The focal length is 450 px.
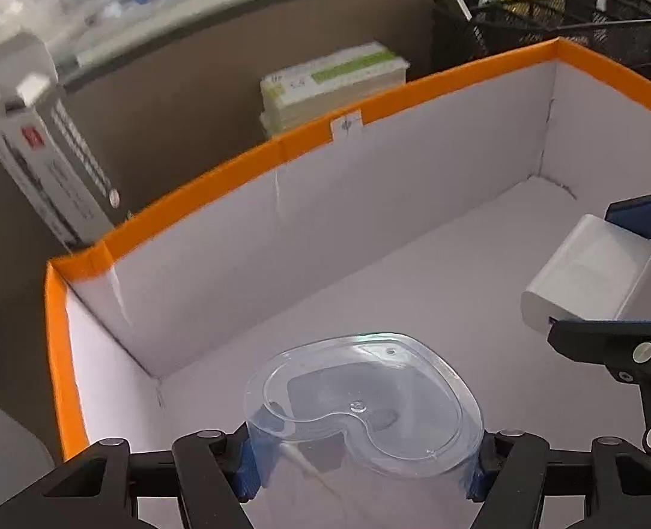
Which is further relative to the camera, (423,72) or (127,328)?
(423,72)

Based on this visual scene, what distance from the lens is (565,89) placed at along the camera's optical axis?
225 millimetres

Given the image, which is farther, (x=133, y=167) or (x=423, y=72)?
(x=423, y=72)

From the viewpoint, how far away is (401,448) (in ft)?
0.31

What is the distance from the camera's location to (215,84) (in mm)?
295

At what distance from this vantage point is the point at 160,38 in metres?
0.26

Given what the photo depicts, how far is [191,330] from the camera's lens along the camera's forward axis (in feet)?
0.75

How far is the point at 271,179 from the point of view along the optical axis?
192 millimetres

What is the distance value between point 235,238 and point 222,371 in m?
0.08

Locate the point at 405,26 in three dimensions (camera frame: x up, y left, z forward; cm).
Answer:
(18.6, -5.8, 30.9)

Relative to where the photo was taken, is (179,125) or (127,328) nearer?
(127,328)

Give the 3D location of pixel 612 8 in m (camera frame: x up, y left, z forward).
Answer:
(0.229, -0.236, 0.280)

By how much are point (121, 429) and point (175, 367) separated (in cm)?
8.6

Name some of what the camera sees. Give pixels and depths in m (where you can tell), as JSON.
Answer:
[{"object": "clear tub", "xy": [363, 401]}, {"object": "box", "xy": [218, 173], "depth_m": 0.179}, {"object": "flat green-and-white packet", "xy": [333, 83], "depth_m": 0.285}, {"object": "tall grey carton", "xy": [56, 161], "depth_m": 0.219}]

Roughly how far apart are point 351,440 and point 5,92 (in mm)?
262

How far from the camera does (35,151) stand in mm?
216

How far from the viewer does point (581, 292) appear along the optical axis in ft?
0.47
